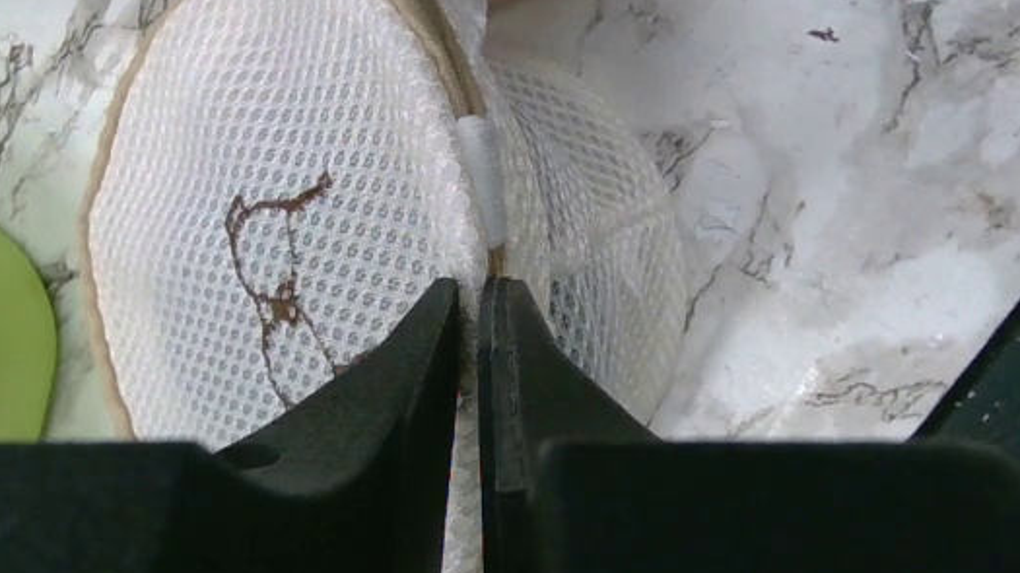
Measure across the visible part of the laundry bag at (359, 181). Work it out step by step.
True size ≈ 16.4 cm
Edges: (88, 200), (652, 162)
Size in the image = √((652 - 88)² + (200 - 162)²) = 565 px
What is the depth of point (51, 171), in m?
0.340
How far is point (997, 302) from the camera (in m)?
0.255
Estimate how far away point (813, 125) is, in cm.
26.4
